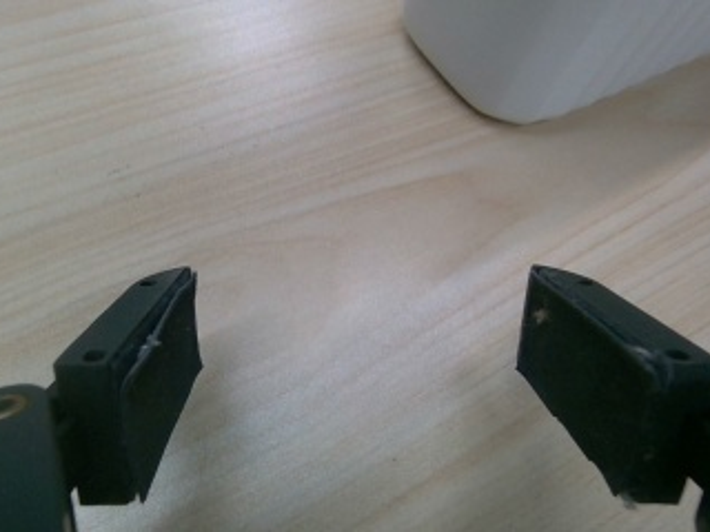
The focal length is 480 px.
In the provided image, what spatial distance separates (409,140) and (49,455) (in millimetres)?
126

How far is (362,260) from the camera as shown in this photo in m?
0.130

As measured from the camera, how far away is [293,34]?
167 millimetres

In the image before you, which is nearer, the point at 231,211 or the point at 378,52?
the point at 231,211

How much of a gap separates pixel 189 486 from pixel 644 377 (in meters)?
0.088

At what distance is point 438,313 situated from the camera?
126 millimetres

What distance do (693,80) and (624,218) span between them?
70 millimetres

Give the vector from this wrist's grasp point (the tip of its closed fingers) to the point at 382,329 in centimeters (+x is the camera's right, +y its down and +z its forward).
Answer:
(0.7, 0.8, 0.8)

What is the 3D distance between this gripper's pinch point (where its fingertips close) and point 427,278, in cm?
2.5

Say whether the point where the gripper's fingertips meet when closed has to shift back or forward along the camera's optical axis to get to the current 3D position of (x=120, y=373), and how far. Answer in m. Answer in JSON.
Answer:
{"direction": "back", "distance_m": 0.050}

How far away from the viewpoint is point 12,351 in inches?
4.27

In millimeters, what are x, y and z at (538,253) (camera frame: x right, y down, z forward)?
(50, -3, 137)

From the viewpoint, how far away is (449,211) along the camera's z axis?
0.140 meters

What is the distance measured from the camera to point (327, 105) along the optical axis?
0.153 m

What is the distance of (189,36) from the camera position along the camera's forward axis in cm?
16.1

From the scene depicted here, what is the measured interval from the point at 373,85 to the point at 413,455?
0.114m

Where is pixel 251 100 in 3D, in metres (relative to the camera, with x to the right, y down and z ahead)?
(-0.033, -0.053, 0.151)

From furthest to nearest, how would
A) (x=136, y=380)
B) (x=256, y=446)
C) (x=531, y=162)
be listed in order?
(x=531, y=162) > (x=256, y=446) > (x=136, y=380)

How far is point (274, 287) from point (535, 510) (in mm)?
78

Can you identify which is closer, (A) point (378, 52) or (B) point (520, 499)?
(B) point (520, 499)

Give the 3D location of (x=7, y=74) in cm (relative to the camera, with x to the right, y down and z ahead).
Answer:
(-11.2, -6.2, 14.6)

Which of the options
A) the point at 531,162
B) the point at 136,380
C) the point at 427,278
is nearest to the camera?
the point at 136,380

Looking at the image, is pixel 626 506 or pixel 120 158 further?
pixel 120 158

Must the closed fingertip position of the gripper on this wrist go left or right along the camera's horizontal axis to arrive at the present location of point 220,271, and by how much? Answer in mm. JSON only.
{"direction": "left", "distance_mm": 35}

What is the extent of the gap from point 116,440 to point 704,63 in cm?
21.7

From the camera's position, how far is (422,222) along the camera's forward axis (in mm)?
137

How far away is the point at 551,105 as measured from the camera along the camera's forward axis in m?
0.146
